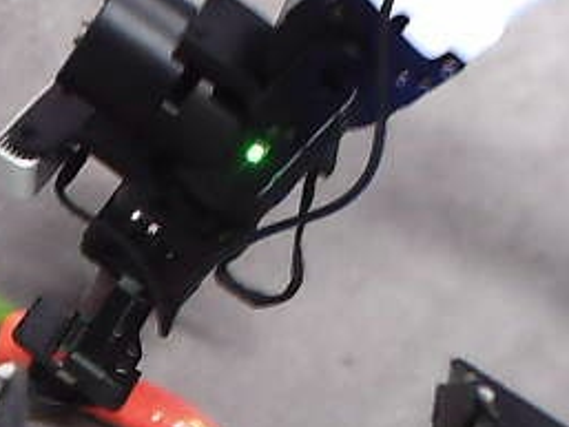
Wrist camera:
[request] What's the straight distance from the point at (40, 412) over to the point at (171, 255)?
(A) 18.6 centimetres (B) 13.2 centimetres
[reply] (B)
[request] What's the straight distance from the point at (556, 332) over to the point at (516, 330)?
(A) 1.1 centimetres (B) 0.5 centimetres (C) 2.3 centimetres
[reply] (C)
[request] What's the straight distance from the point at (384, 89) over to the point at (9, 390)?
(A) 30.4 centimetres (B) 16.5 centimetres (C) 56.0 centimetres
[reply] (A)
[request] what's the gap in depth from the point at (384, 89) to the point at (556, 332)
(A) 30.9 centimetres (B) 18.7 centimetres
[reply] (B)
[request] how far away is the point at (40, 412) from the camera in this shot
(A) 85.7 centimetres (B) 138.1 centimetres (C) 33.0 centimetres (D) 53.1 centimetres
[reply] (D)
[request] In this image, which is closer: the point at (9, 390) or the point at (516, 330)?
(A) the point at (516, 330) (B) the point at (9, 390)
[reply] (B)
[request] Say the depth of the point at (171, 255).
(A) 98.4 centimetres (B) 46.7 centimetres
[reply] (B)
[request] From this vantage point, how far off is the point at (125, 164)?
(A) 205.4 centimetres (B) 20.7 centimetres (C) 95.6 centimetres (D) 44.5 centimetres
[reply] (D)
